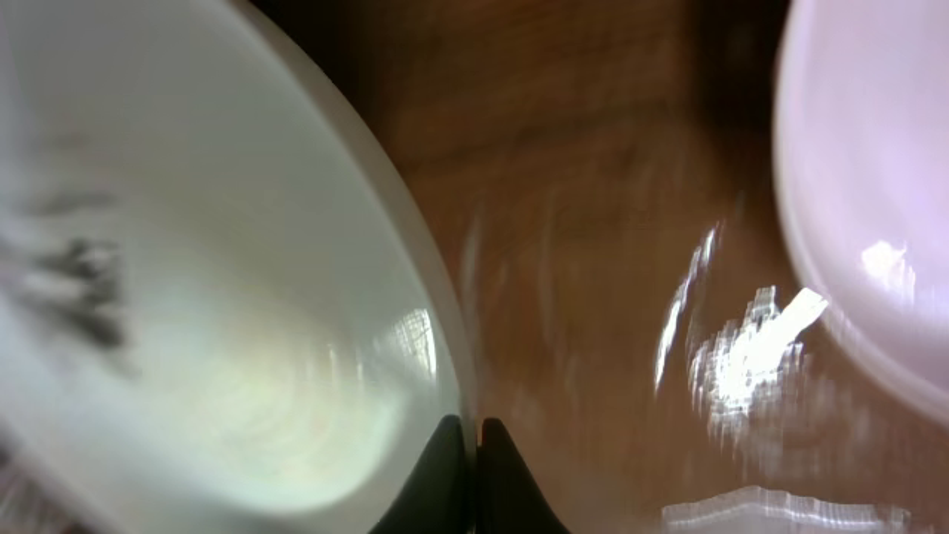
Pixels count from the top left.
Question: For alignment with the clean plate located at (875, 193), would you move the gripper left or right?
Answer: Right

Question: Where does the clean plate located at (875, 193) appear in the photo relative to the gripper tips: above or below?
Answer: Above

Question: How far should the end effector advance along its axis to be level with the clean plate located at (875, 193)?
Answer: 4.4 centimetres

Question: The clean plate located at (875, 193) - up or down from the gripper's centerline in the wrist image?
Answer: Up

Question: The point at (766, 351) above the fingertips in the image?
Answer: Yes

